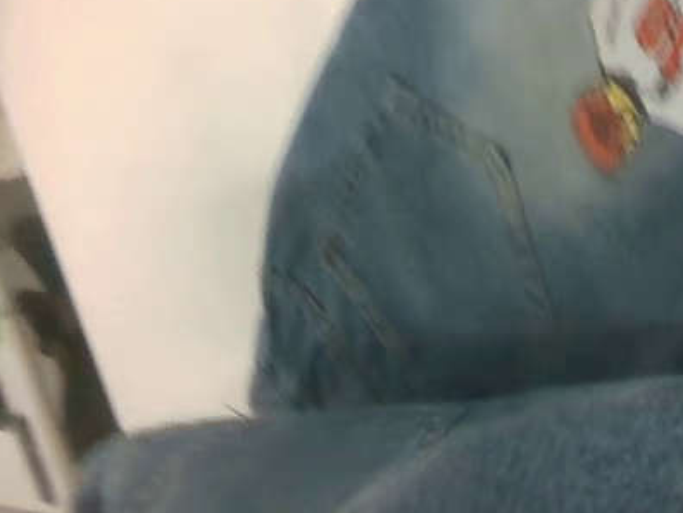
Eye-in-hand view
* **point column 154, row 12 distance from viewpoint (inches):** 22.6
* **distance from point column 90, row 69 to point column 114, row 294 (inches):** 6.8
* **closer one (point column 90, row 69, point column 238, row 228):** point column 238, row 228
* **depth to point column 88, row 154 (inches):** 28.4
